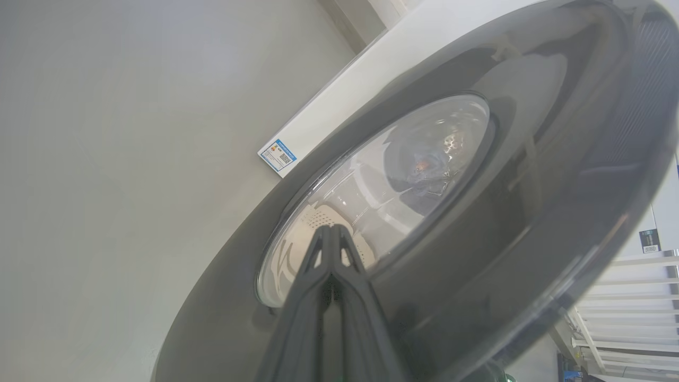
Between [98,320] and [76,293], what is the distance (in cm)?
6.1

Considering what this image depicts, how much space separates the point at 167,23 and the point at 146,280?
636 mm

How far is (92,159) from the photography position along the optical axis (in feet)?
1.606

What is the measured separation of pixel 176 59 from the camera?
25.43 inches

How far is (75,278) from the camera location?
1.398ft

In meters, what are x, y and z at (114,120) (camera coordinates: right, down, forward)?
(-0.477, -0.136, 0.531)

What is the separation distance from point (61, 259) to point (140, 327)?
0.179 m

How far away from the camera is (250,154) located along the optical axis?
2.314 ft

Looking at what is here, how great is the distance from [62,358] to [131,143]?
402 mm

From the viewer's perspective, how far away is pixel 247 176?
684mm

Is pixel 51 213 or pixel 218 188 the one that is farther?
pixel 218 188

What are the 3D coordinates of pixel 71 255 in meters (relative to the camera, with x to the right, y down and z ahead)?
(-0.470, 0.124, 0.431)

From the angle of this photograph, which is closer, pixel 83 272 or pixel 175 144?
pixel 83 272

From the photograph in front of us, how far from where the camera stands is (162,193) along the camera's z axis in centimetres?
55.3

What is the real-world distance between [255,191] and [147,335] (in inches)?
14.44

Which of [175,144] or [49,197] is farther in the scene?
[175,144]

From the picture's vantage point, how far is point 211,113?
2.195 feet

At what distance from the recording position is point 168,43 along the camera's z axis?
25.32 inches

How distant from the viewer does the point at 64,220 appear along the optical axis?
0.440 metres

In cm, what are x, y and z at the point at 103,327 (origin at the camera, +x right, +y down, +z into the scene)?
(-41.3, 24.8, 43.0)

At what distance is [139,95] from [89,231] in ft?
1.026
